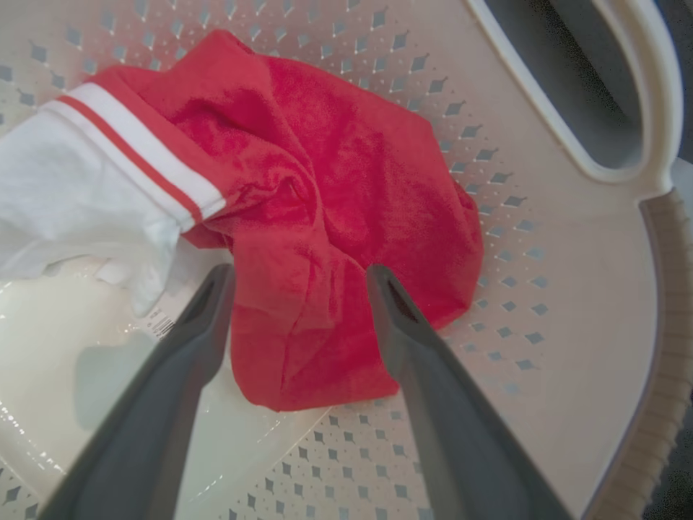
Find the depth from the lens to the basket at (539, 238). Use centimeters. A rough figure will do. 16 cm
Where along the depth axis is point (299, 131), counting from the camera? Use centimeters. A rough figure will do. 14 cm
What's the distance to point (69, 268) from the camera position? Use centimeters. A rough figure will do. 18 cm
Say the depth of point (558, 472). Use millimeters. 122 mm
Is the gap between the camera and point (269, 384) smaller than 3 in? No
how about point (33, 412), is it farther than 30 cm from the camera No
